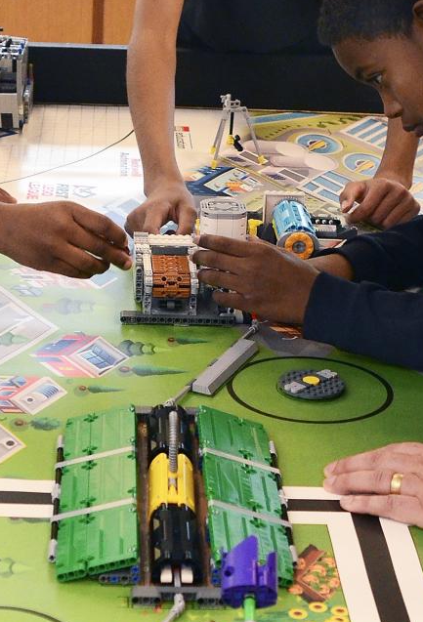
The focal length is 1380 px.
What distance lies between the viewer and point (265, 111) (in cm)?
226

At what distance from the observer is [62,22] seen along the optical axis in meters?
3.52

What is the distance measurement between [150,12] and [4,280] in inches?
20.1

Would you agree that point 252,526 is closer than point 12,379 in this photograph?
Yes

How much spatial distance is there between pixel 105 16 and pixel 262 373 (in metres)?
2.25

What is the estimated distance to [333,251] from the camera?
5.51ft

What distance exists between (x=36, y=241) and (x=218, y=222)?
220 mm

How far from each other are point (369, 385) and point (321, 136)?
0.82 meters

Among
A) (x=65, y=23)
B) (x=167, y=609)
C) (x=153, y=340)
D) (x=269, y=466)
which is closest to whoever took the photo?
(x=167, y=609)

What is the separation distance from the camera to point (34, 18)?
138 inches

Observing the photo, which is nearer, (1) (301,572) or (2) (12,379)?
(1) (301,572)

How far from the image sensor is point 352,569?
43.9 inches

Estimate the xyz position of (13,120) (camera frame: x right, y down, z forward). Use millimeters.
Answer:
(-309, -297, 2131)

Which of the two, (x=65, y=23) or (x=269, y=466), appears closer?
(x=269, y=466)

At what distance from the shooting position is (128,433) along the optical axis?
4.12 feet

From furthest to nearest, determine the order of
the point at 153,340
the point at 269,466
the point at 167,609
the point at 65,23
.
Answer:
1. the point at 65,23
2. the point at 153,340
3. the point at 269,466
4. the point at 167,609

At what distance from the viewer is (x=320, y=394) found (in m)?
1.39

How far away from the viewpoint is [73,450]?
4.06 ft

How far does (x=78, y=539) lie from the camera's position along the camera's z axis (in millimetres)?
1096

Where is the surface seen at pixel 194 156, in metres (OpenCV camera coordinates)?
(-0.03, -0.23, 2.06)

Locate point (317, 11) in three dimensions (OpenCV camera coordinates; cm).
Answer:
(17, -47, 215)

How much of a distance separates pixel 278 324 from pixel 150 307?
146 mm

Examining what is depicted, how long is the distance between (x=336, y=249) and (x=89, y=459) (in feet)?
1.89
